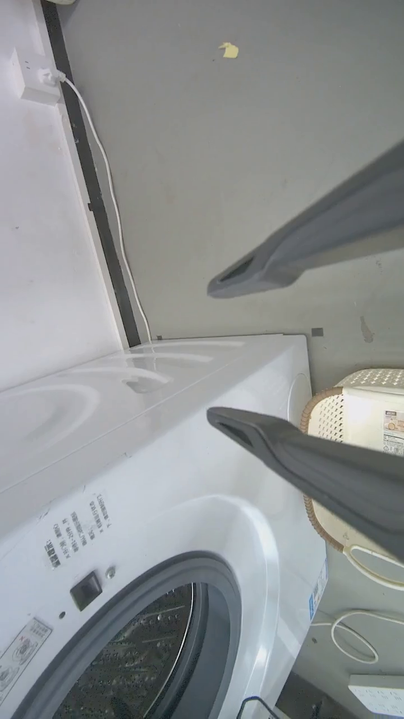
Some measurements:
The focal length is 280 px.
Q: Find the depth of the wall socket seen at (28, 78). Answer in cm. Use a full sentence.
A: The photo places the wall socket seen at (28, 78) at a depth of 58 cm.
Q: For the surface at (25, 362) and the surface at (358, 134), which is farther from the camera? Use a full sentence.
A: Comparing the surface at (358, 134) and the surface at (25, 362), the more distant object is the surface at (25, 362).
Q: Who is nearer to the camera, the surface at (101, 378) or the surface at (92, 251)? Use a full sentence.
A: For the surface at (101, 378) versus the surface at (92, 251), closer to the camera is the surface at (101, 378).
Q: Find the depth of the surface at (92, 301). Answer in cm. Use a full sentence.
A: The camera depth at the surface at (92, 301) is 74 cm.
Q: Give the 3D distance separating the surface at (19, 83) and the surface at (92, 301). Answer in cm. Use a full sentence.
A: Measured in 3D, the distance from the surface at (19, 83) to the surface at (92, 301) is 52 cm.
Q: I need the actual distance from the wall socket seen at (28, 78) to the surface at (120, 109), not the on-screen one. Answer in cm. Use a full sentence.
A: The direct distance between the wall socket seen at (28, 78) and the surface at (120, 109) works out to 21 cm.
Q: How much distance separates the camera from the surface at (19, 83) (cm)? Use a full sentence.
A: The camera sees the surface at (19, 83) at a depth of 59 cm.
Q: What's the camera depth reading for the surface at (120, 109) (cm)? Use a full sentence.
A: The surface at (120, 109) has a depth from the camera of 63 cm.
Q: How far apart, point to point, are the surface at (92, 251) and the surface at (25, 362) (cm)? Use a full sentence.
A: The surface at (92, 251) and the surface at (25, 362) are 33 cm apart.
